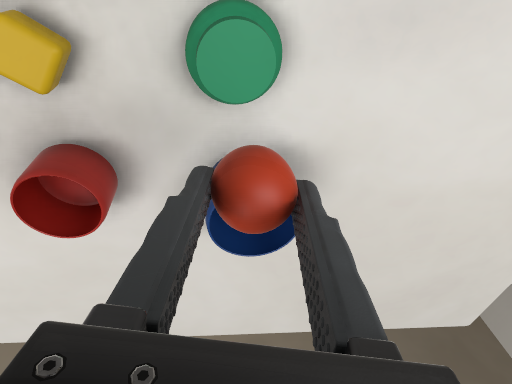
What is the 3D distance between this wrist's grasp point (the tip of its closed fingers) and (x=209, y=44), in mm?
180

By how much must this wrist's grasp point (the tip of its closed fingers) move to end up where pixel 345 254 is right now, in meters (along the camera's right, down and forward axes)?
(0.033, 0.024, -0.059)

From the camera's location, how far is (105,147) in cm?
37.6

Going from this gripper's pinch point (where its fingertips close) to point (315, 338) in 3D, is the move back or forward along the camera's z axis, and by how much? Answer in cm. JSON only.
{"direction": "back", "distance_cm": 7.6}

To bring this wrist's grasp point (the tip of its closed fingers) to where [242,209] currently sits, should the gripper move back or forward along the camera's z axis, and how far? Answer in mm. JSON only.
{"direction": "back", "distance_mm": 29}

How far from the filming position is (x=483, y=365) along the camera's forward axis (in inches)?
72.21

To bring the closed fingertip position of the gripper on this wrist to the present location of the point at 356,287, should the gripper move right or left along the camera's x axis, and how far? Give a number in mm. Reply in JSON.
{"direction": "right", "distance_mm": 32}

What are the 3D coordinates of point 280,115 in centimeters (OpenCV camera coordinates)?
(3.0, -9.3, 37.9)

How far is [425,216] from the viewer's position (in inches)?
20.48

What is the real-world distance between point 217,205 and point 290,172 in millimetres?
38

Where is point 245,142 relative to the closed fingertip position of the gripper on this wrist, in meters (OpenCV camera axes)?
(-0.012, -0.060, 0.227)

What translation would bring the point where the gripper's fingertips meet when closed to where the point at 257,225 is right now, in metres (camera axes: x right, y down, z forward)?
(0.002, 0.018, -0.025)

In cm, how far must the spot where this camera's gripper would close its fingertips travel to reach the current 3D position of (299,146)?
25.4

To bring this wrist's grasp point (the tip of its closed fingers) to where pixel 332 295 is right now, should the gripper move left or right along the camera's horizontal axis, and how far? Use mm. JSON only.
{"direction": "right", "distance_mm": 24}

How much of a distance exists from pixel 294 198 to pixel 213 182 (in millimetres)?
39

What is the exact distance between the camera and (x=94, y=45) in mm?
310

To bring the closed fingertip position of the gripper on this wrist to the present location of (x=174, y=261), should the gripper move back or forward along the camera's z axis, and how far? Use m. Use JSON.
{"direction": "back", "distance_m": 0.074}

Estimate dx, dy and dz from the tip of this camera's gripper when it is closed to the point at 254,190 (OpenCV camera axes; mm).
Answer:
(1, 2, -32)

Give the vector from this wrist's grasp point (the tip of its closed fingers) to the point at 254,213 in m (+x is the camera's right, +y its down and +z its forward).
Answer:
(0.001, 0.012, -0.029)

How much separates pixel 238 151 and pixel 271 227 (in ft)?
0.128
